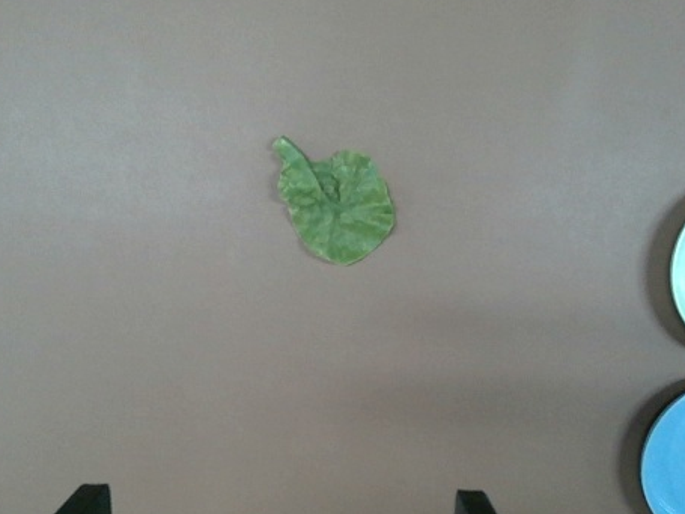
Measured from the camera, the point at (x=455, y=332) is sixty-three centimetres away.
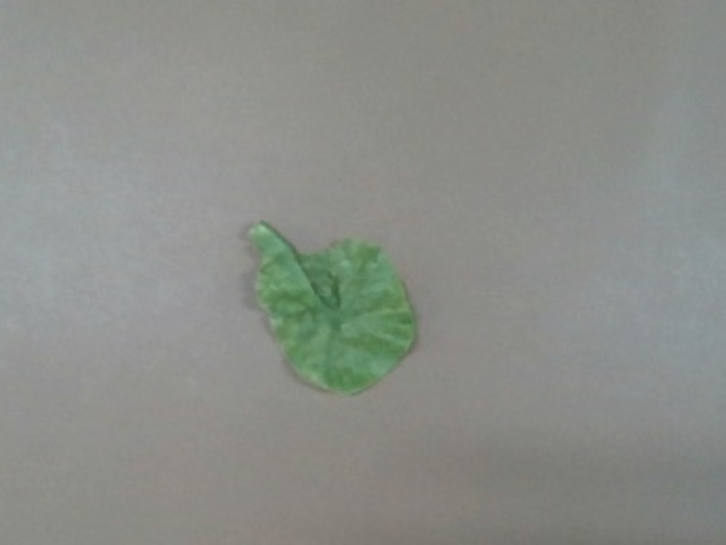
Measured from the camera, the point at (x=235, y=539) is sixty-one centimetres away.
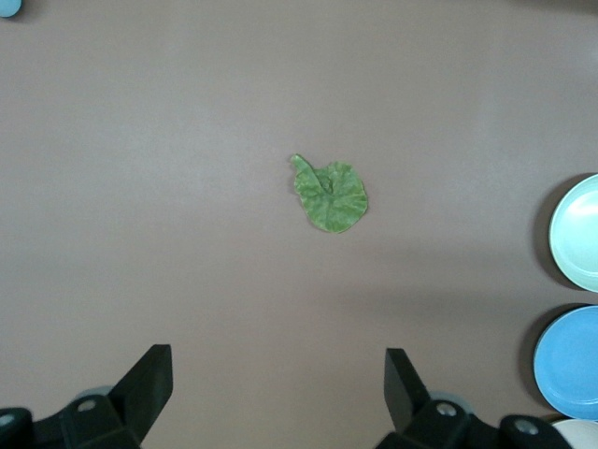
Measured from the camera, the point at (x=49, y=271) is sixty-three centimetres away.
